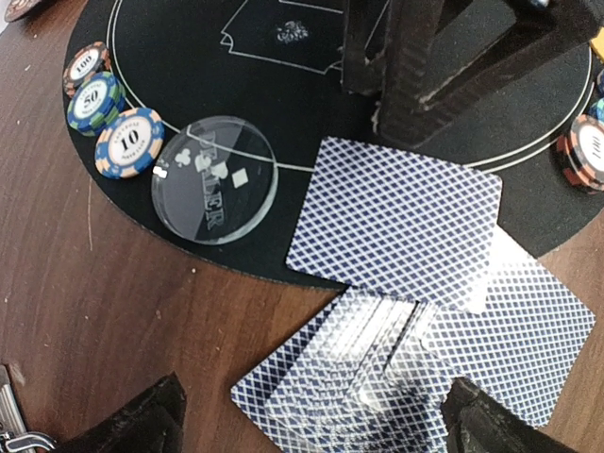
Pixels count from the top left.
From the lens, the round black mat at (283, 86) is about 15 cm away.
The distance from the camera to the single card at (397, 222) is 13 cm.
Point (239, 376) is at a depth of 13 cm.
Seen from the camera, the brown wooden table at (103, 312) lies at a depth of 14 cm.
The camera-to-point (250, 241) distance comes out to 14 cm.
